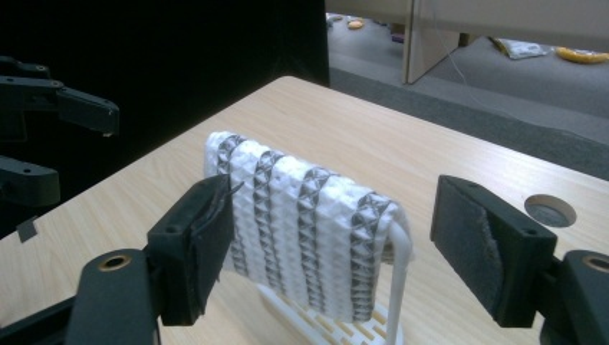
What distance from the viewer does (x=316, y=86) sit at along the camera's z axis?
2.121 feet

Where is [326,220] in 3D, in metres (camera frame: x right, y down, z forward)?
(0.012, 0.025, 0.165)

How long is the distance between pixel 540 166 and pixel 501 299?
0.428 metres

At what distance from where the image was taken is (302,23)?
1.389m

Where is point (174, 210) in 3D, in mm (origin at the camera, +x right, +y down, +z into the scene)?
(-31, 9, 74)

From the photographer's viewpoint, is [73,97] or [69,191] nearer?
[73,97]

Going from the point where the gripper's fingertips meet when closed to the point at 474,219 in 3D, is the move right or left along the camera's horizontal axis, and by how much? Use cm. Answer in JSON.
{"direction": "right", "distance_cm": 3.5}

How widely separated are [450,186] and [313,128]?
455 millimetres

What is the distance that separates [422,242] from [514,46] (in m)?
2.058

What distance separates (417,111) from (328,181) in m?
1.561

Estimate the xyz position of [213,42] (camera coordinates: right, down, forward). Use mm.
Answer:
(-362, -519, 1243)

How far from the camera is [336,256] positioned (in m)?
0.174

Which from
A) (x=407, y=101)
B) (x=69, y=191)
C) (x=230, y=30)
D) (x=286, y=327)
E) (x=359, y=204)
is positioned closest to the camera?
(x=359, y=204)

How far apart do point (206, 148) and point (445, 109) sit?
158.2 centimetres

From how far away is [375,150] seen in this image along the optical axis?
47.7cm

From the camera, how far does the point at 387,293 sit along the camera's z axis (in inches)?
12.35

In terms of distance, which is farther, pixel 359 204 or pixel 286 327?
pixel 286 327

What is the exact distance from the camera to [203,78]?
1.272m

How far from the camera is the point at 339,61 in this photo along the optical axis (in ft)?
6.974

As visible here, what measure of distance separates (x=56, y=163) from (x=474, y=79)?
194.2 cm

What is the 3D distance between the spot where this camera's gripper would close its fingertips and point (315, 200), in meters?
0.055

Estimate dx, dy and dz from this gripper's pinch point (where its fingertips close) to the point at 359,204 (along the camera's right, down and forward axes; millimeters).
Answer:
(18, 9, 39)

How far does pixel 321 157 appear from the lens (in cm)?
48.2

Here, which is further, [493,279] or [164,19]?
[164,19]

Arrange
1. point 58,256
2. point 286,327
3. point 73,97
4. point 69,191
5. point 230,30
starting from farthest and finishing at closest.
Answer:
point 230,30, point 69,191, point 58,256, point 286,327, point 73,97

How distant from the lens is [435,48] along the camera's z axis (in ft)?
5.800

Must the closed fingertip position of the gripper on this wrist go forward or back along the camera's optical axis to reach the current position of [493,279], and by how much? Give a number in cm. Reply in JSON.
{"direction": "back", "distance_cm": 3.9}
